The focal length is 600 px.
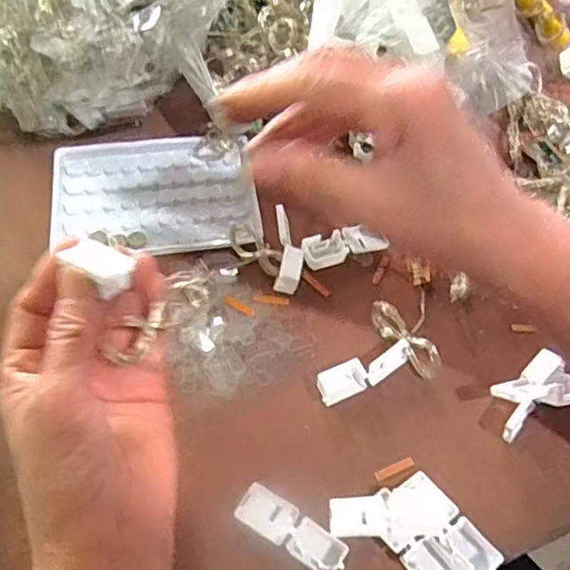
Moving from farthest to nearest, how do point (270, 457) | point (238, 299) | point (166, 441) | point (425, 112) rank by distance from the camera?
point (238, 299) > point (270, 457) > point (166, 441) > point (425, 112)

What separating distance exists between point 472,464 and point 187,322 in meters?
0.178

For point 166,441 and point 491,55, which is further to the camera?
point 491,55

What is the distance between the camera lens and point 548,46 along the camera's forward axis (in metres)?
0.415

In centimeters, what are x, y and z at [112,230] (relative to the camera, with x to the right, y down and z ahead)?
(-11.0, -3.5, 38.2)

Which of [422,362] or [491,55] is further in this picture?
[491,55]

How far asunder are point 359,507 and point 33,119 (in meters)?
0.320

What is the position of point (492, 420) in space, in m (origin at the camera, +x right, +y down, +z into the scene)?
(0.114, 0.074, 0.328)

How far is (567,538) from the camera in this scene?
0.981 m

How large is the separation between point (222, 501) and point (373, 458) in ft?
0.271

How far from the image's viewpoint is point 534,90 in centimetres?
40.0

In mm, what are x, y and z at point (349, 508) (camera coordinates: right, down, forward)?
(32, 110, 294)

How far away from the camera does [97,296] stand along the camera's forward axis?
0.256 metres

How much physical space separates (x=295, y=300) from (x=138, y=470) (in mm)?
148

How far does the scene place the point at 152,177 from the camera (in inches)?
16.07

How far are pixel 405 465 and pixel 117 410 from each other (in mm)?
151

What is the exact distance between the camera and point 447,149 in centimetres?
22.5

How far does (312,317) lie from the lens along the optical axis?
0.357 meters

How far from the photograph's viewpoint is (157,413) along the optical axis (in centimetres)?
27.9

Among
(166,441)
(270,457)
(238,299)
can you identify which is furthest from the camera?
(238,299)

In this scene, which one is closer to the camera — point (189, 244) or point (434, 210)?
point (434, 210)

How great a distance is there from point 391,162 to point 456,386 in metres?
0.161

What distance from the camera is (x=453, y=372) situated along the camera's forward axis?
13.47 inches
